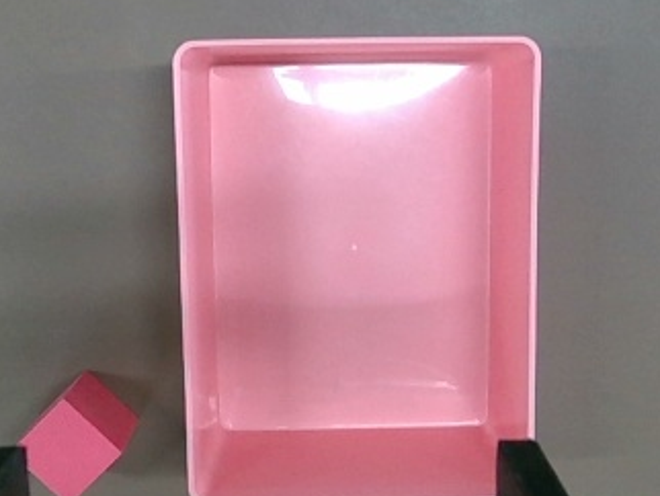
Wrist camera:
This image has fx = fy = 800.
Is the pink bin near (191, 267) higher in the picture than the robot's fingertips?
yes
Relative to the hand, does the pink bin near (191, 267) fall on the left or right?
left
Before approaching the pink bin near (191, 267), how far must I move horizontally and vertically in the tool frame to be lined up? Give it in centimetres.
left by 7.2 centimetres, down by 5.4 centimetres
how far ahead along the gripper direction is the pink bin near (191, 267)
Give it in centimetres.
38.1 centimetres
